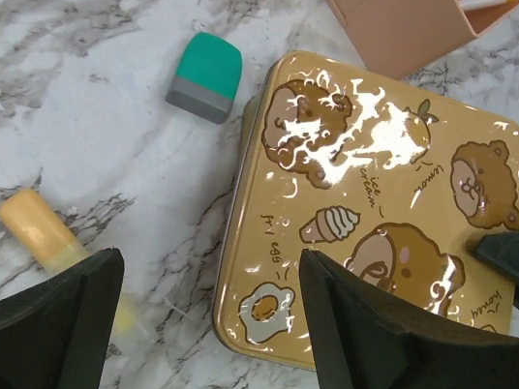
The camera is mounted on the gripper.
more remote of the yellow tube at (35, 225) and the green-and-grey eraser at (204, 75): green-and-grey eraser
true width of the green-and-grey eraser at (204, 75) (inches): 1.6
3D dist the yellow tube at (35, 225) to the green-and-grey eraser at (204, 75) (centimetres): 14.0
